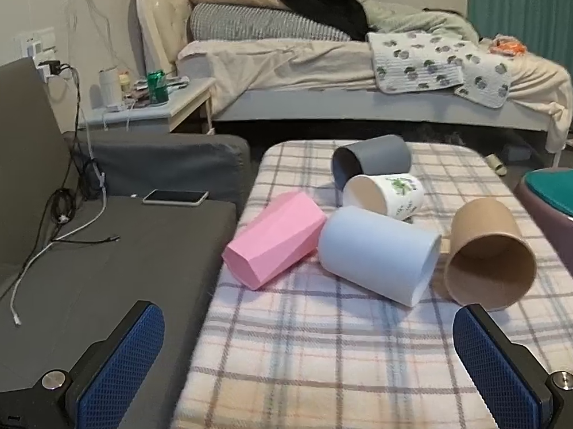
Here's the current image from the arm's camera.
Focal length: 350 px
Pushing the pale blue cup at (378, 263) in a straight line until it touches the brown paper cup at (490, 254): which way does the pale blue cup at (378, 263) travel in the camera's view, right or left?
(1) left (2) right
(2)
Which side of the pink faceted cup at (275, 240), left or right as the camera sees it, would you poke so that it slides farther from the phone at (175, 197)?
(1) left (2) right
(1)
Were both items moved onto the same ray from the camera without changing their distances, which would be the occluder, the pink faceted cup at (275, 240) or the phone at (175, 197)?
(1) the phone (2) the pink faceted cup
(2)
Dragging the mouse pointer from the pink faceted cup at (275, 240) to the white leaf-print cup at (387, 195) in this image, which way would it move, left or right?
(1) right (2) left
(1)
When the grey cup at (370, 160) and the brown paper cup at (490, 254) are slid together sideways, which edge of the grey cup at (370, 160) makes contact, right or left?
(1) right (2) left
(1)
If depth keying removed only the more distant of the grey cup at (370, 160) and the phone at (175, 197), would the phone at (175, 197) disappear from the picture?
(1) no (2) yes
(2)
